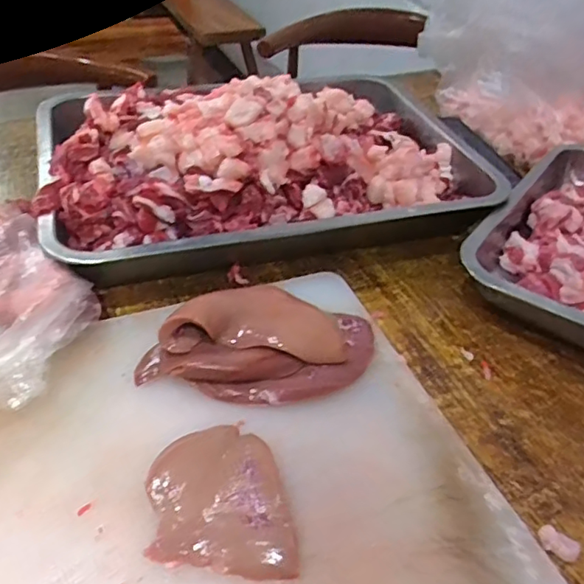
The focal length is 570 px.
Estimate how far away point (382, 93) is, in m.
0.469
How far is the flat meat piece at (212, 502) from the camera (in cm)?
30.2
